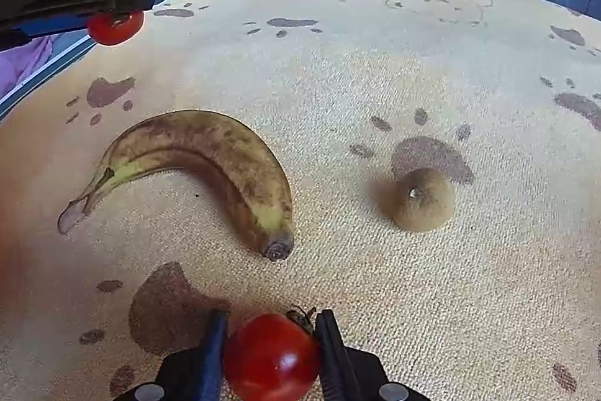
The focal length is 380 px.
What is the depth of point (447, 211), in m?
0.143
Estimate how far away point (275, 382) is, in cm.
10.1
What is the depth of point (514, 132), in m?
0.185
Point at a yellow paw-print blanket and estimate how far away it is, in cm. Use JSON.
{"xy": [490, 81], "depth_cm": 21.5}
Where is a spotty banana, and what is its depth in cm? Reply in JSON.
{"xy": [210, 168], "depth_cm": 17.0}
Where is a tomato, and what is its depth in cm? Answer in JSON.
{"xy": [272, 362], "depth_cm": 10.1}
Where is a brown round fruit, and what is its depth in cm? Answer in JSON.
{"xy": [421, 208], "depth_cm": 14.3}
